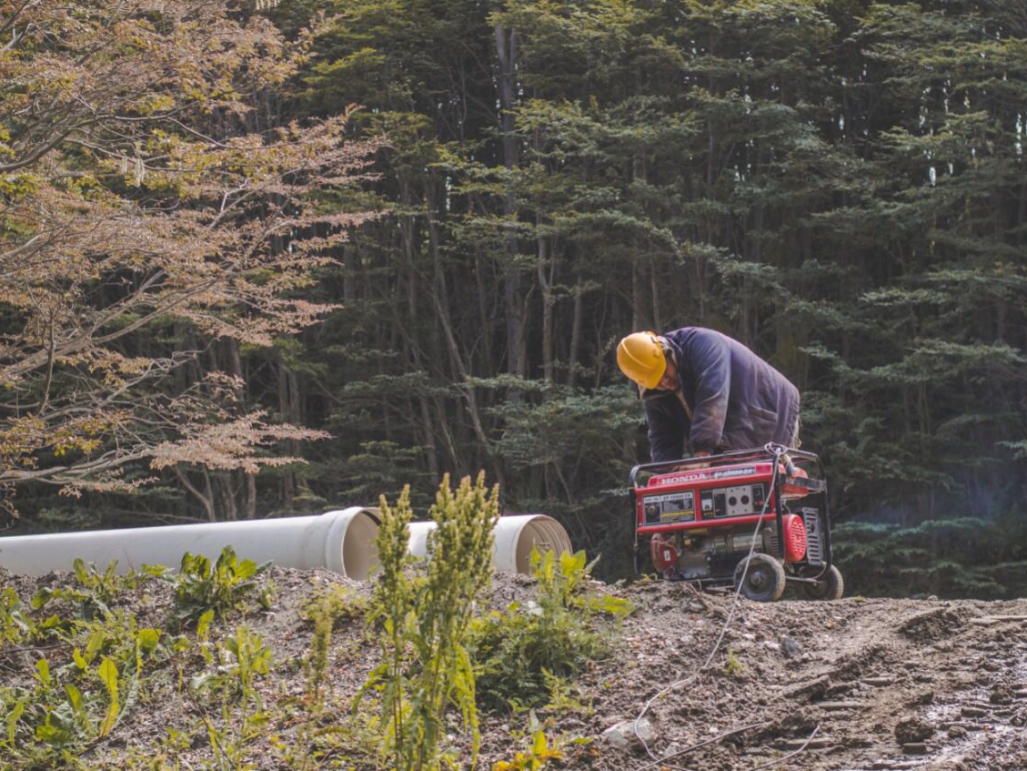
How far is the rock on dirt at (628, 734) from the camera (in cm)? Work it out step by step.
Opposite edges: (602, 739), (655, 729)
Real size ≈ 18.9 cm
Size in pixels = √((655 − 602)² + (739 − 729)²) = 54 px
Focal length ≈ 2470 px
Distance = focal length × real size / size in pixels = 2470 × 18.9 / 54 = 864.5 cm
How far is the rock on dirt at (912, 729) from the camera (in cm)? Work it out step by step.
Opposite edges: (893, 732), (935, 727)
Real size ≈ 13.9 cm
Size in pixels = √((935 − 893)² + (732 − 727)²) = 42 px
Distance = focal length × real size / size in pixels = 2470 × 13.9 / 42 = 817.5 cm
